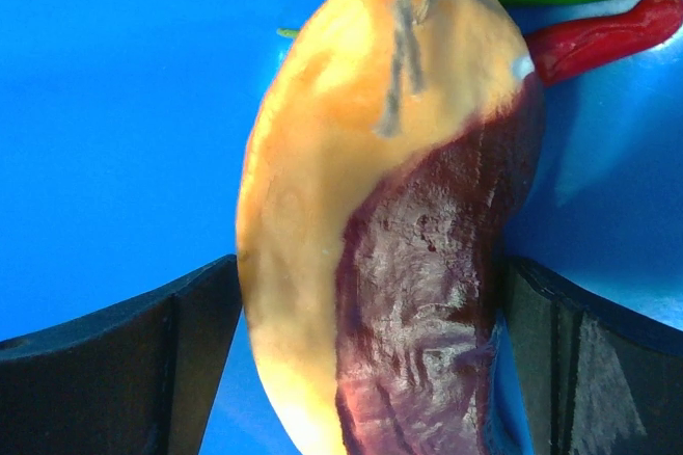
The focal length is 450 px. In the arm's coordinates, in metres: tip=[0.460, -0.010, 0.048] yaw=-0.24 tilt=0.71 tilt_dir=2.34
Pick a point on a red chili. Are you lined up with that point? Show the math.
Red chili: pixel (600, 32)
Where the gripper would land, going straight down: (372, 265)
Gap right in the image ≈ 0.050 m
Gap up in the image ≈ 0.074 m
Image right, in the arm's axes = (cos(yaw), sin(yaw)) = (cos(-0.24), sin(-0.24)) = (0.971, -0.238)
Image up, in the arm's axes = (-sin(yaw), cos(yaw)) = (0.238, 0.971)
Move = gap right · image right + gap up · image up = 0.050 · (0.971, -0.238) + 0.074 · (0.238, 0.971) = (0.066, 0.060) m
Target = tip + move = (0.460, -0.010) + (0.066, 0.060) = (0.526, 0.050) m
Length of the move = √(0.066² + 0.060²) = 0.089 m
Lined up (within 0.02 m)? 0.089 ≥ 0.02, so no
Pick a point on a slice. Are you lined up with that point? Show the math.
Slice: pixel (310, 198)
Where the gripper would land, going straight down: (372, 265)
Gap right in the image ≈ 0.001 m
Gap up in the image ≈ 0.036 m
Image right, in the arm's axes = (cos(yaw), sin(yaw)) = (cos(-0.24), sin(-0.24)) = (0.971, -0.238)
Image up, in the arm's axes = (-sin(yaw), cos(yaw)) = (0.238, 0.971)
Move = gap right · image right + gap up · image up = 0.001 · (0.971, -0.238) + 0.036 · (0.238, 0.971) = (0.010, 0.035) m
Target = tip + move = (0.460, -0.010) + (0.010, 0.035) = (0.470, 0.025) m
Length of the move = √(0.010² + 0.035²) = 0.036 m
Lined up (within 0.02 m)? 0.036 ≥ 0.02, so no
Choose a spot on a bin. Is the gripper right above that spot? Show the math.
Bin: pixel (81, 115)
Where the gripper would land, going straight down: (372, 265)
Gap right in the image ≈ -0.076 m
Gap up in the image ≈ 0.048 m
Image right, in the arm's axes = (cos(yaw), sin(yaw)) = (cos(-0.24), sin(-0.24)) = (0.971, -0.238)
Image up, in the arm's axes = (-sin(yaw), cos(yaw)) = (0.238, 0.971)
Move = gap right · image right + gap up · image up = -0.076 · (0.971, -0.238) + 0.048 · (0.238, 0.971) = (-0.062, 0.065) m
Target = tip + move = (0.460, -0.010) + (-0.062, 0.065) = (0.398, 0.055) m
Length of the move = √((-0.062)² + 0.065²) = 0.090 m
Lined up (within 0.02 m)? 0.090 ≥ 0.02, so no
